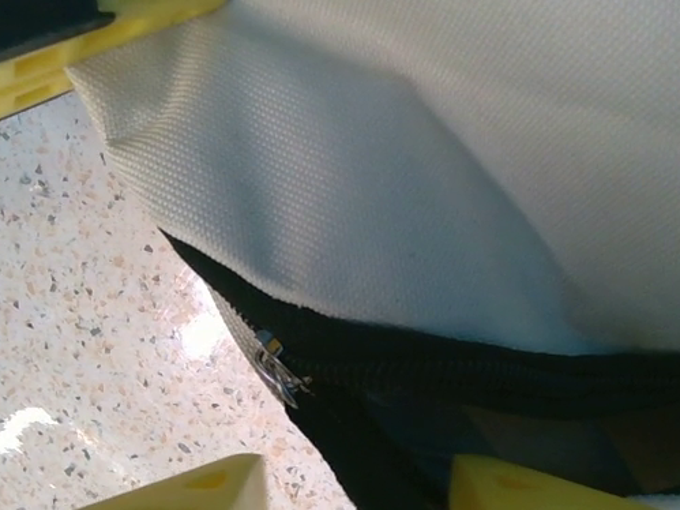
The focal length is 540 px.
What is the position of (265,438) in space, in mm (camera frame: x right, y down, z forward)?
(-23, 57, 163)

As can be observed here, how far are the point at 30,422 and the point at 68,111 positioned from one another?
10.8cm

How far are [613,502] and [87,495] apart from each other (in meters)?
0.179

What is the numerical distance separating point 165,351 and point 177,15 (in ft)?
0.354

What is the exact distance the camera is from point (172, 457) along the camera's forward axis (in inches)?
6.81

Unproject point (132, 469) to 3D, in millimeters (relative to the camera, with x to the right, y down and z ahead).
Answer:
(-70, 73, 178)

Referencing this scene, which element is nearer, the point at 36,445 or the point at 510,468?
the point at 510,468

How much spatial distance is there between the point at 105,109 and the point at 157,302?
84 millimetres

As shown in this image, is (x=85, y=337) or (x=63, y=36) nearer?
(x=63, y=36)

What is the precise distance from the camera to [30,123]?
0.168 metres

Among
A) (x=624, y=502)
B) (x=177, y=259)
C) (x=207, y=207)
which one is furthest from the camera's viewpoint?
(x=177, y=259)

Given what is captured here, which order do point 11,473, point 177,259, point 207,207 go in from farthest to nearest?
point 11,473 → point 177,259 → point 207,207

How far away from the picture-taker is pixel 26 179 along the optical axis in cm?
17.1

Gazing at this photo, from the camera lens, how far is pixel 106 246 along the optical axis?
167 millimetres

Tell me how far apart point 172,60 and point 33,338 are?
128 mm

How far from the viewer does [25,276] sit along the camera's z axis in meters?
0.177

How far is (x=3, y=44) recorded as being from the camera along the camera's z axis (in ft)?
0.216

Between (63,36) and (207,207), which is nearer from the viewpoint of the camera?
(63,36)

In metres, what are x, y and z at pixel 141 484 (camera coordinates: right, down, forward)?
(-0.068, 0.078, 0.178)

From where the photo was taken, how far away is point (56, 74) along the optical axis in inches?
3.44

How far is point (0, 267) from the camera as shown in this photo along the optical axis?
17.9cm

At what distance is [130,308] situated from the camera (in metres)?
0.169

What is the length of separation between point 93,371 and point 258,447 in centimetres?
6.1
